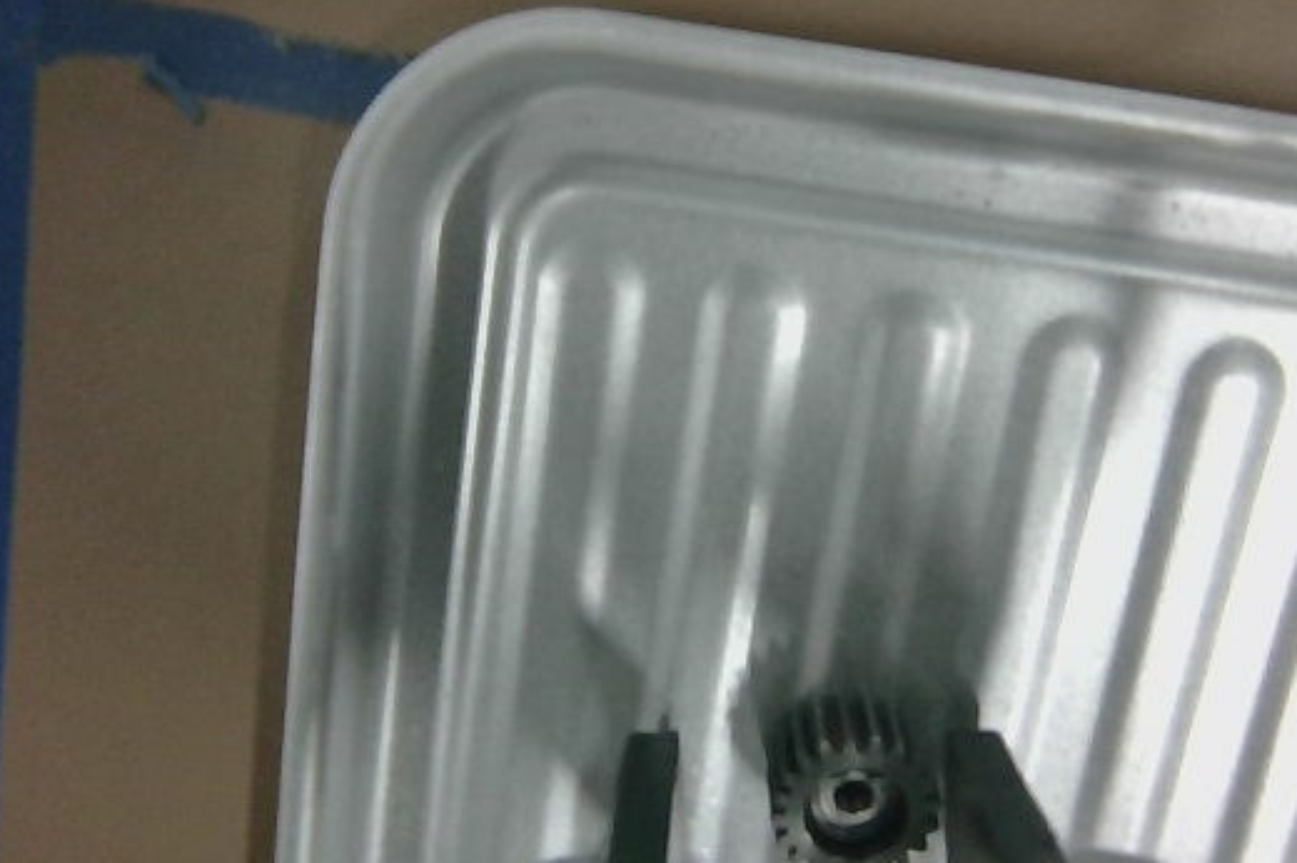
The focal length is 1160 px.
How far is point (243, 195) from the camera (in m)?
0.145
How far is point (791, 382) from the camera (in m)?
0.148
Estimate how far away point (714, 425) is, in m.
0.149
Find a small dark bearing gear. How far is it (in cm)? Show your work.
Location: (851, 794)
Edge pixels: (771, 788), (936, 788)
Apparent size = 936 - 771 = 165 px
Physical size ≈ 2.1 cm
Depth = focal length × physical size / apparent size = 1160 × 2.1 / 165 = 14.8 cm
